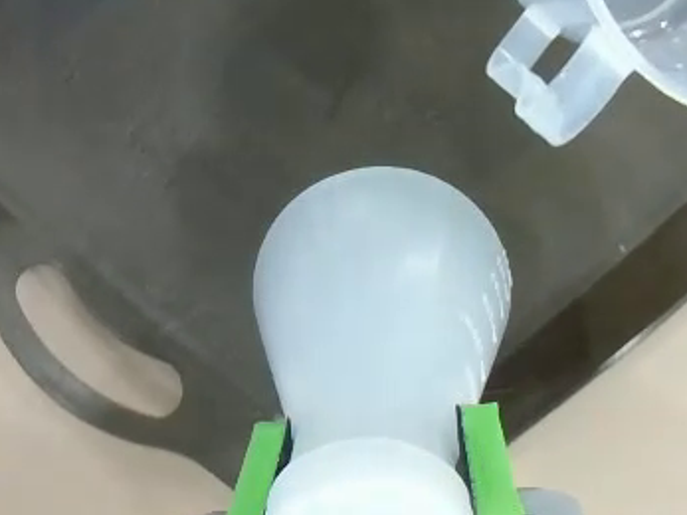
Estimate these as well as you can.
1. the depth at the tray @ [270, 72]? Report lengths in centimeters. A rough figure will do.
25 cm
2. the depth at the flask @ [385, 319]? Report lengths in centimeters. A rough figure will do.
17 cm
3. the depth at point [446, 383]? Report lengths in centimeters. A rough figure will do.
15 cm
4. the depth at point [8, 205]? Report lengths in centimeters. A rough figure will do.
28 cm
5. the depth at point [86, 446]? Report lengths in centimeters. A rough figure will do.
33 cm
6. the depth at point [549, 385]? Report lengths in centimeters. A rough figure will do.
27 cm
